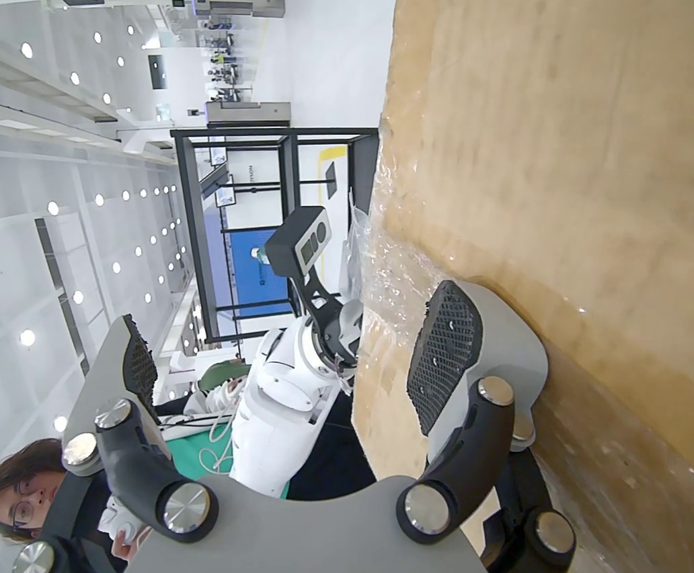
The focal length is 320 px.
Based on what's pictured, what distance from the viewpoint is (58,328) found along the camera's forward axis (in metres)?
3.968

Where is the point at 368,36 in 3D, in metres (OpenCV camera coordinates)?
(0.125, -1.514, 1.910)

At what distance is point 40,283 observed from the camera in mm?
3773

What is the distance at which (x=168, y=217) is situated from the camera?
6.378 m

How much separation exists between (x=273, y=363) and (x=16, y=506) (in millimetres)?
955

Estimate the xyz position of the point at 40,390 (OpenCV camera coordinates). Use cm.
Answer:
(-373.9, 127.5, 357.5)

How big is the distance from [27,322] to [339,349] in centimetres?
500.3

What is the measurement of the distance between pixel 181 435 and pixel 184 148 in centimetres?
88.5

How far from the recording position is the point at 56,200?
4.101 metres

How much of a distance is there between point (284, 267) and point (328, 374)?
0.129m

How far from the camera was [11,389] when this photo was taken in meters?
3.190

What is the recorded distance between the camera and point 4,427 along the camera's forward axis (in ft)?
9.920

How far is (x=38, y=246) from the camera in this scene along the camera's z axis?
12.347 feet

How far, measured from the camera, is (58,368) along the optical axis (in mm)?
3904

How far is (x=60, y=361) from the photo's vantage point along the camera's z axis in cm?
393.5

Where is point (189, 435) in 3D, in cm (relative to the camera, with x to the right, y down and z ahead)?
(-44.2, 41.6, 86.0)
